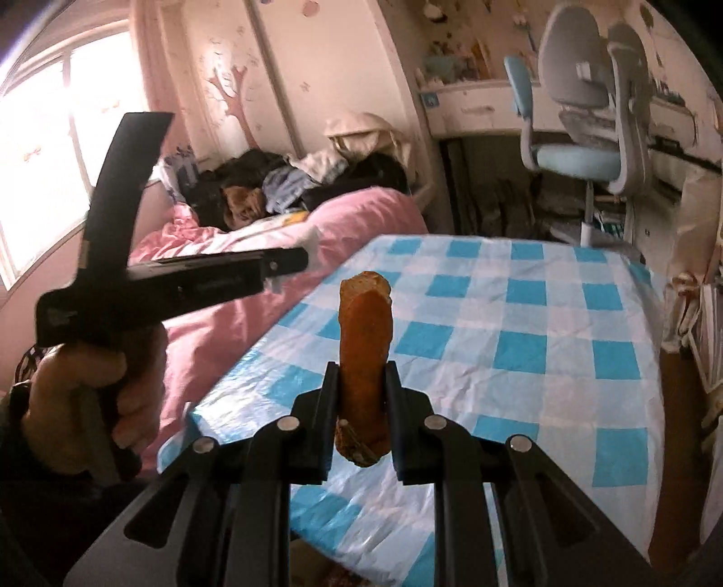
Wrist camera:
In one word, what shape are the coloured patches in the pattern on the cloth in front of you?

Square

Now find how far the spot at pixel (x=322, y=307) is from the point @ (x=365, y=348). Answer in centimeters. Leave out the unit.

31.2

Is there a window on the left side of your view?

Yes, there is.

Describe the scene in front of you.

You are in a cluttered bedroom, with black gripper jaws around an elongated orange-brown object above a surface with a checked covering. A hand holding a black device is on the left, in front of a bed with pink bedding and a heap of clothes. Behind the covered surface are a swivel chair and a desk.

